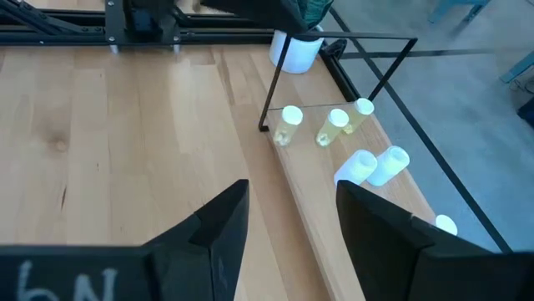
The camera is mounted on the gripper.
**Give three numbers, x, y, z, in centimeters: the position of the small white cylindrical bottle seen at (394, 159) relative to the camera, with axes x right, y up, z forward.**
(16.4, -1.4, 34.7)

